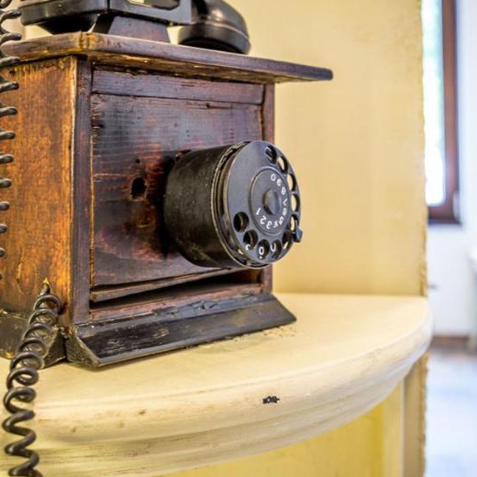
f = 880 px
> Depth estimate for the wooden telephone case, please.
72.2 cm
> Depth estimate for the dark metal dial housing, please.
70.0 cm
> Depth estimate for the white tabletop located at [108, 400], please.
60.6 cm
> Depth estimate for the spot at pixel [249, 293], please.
84.4 cm
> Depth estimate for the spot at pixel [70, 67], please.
67.9 cm
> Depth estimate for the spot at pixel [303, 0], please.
108.1 cm
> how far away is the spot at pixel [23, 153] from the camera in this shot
72.3 cm
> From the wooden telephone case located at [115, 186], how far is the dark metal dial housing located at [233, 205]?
9.8 cm
